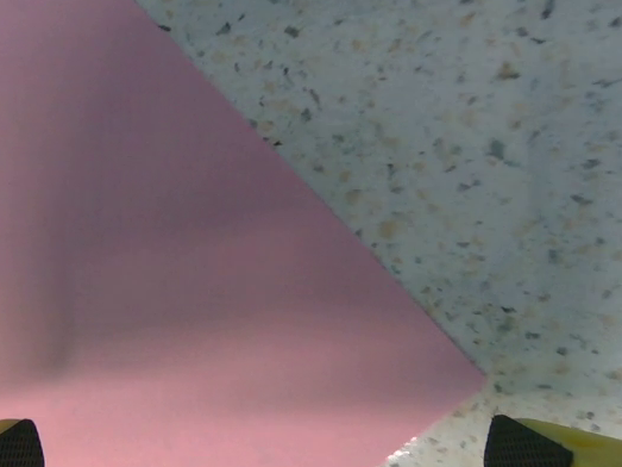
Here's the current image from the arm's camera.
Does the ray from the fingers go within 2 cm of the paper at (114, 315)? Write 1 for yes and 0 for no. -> 0
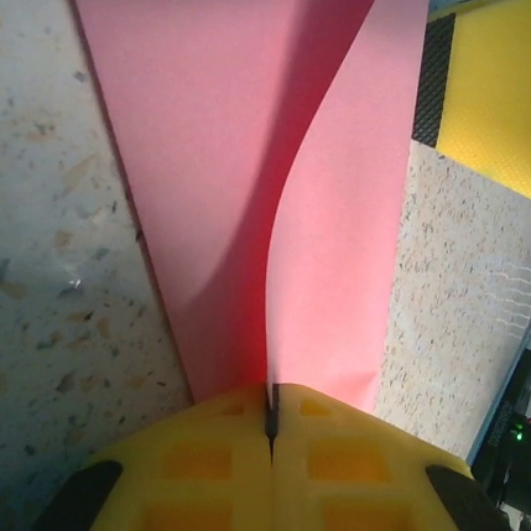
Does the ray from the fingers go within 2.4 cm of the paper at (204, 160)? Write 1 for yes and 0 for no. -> 0
